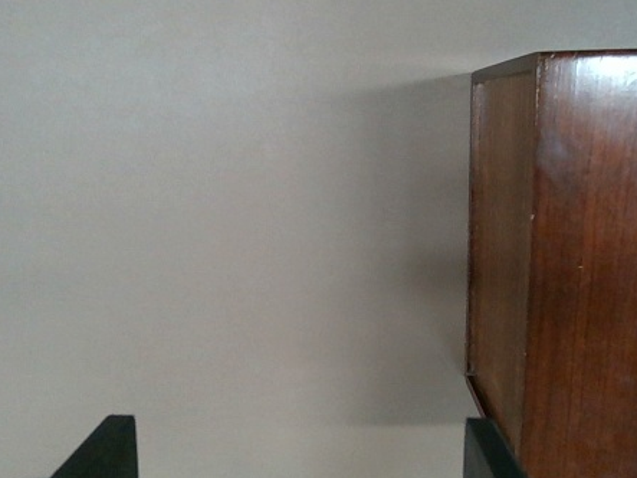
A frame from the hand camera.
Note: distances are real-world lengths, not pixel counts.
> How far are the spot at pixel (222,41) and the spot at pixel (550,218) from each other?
~15.0 inches
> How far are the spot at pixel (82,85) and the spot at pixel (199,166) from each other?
~5.9 inches
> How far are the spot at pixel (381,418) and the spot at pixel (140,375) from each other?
~11.6 inches
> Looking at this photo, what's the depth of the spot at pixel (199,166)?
~24.2 inches
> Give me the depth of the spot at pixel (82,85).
~23.7 inches
